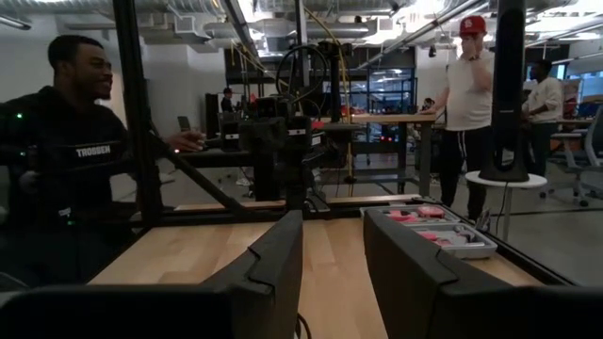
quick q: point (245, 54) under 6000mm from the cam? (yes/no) Yes
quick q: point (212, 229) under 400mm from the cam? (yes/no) No
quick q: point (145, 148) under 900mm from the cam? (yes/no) Yes
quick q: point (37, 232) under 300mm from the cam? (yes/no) No
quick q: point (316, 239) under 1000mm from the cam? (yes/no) Yes
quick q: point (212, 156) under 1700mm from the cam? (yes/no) Yes
